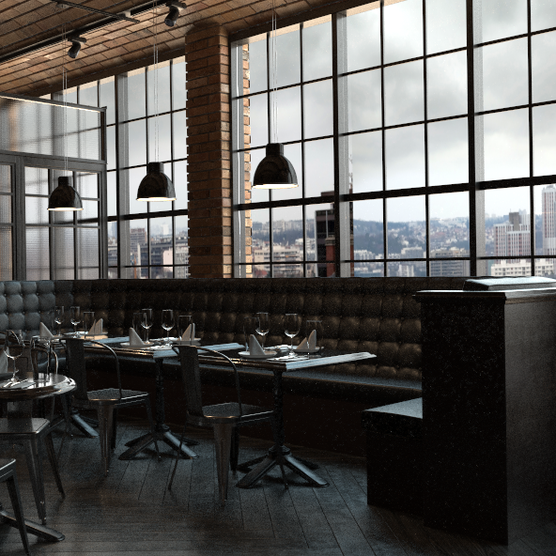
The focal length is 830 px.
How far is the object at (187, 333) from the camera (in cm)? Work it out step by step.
Opposite edges: (173, 344), (195, 324)
Real span ≈ 21.5 cm
Span in the image = √((195 − 173)² + (344 − 324)²) = 30 px
Distance = focal length × real span ÷ span in the image = 830 × 21.5 ÷ 30 = 594.8 cm
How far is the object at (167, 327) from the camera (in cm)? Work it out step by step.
Opposite edges: (168, 309), (168, 341)
Real span ≈ 22.3 cm
Span in the image = 341 − 309 = 32 px
Distance = focal length × real span ÷ span in the image = 830 × 22.3 ÷ 32 = 578.4 cm
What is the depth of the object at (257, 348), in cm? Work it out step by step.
Opposite edges: (248, 338), (276, 354)
Real span ≈ 19.3 cm
Span in the image = √((276 − 248)² + (354 − 338)²) = 32 px
Distance = focal length × real span ÷ span in the image = 830 × 19.3 ÷ 32 = 500.6 cm
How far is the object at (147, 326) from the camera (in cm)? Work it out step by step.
Opposite edges: (147, 308), (147, 341)
Real span ≈ 24.1 cm
Span in the image = 341 − 308 = 33 px
Distance = focal length × real span ÷ span in the image = 830 × 24.1 ÷ 33 = 606.2 cm
